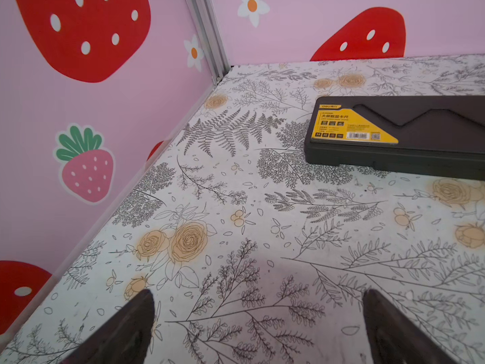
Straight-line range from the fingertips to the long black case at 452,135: 218 mm.
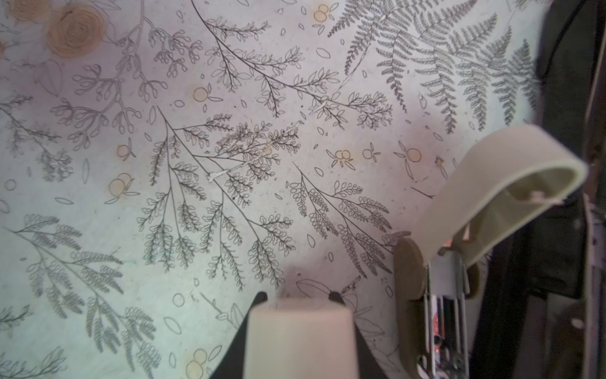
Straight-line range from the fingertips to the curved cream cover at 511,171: 87 mm.
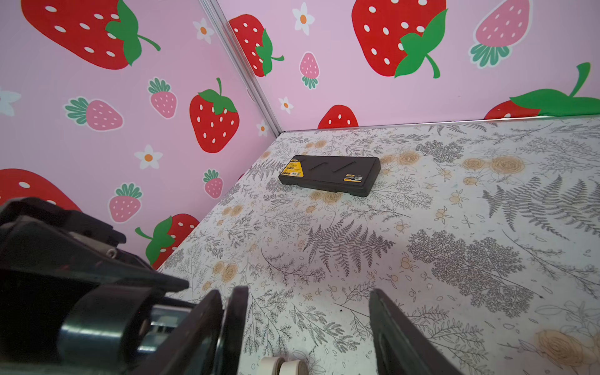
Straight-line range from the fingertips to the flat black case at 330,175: 394 mm.
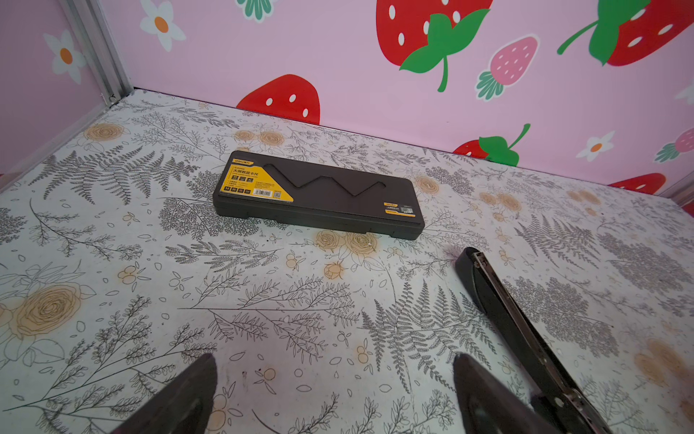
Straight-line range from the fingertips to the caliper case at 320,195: 219 mm.
